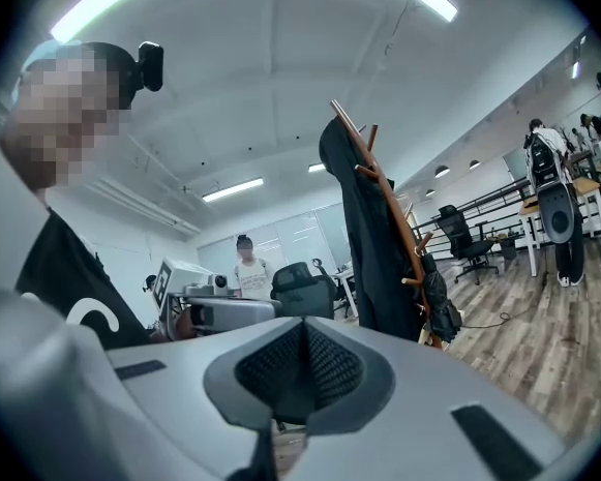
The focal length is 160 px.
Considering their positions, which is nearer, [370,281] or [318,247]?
[370,281]

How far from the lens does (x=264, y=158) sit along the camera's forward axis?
332.7cm

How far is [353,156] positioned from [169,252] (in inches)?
154.77

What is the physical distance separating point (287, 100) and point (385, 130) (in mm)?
2307

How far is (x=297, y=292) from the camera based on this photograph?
1.062m

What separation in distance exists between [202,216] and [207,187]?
845 millimetres

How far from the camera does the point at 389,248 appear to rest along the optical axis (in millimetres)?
469

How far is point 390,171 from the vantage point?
3590 mm

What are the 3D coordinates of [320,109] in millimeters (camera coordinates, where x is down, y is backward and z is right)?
(-2558, -2515, 350)

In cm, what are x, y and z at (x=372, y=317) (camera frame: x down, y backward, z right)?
(25.6, -45.7, 23.9)

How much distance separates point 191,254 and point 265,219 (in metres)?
2.169

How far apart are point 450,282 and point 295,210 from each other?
12.113 feet

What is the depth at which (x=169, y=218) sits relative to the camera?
264.2cm

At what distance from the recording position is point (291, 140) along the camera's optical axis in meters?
3.084

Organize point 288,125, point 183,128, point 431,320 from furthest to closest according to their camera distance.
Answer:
point 288,125 > point 183,128 > point 431,320

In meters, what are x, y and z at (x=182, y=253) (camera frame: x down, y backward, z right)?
(0.320, -3.404, -2.938)

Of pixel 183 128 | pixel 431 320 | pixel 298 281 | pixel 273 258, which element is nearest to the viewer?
pixel 431 320

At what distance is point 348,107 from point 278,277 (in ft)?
11.168

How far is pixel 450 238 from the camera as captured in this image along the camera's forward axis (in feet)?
5.809

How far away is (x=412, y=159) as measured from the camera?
286.7cm

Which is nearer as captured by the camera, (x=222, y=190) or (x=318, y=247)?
(x=222, y=190)

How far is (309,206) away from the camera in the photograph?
4104 millimetres

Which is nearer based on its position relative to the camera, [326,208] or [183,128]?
[183,128]
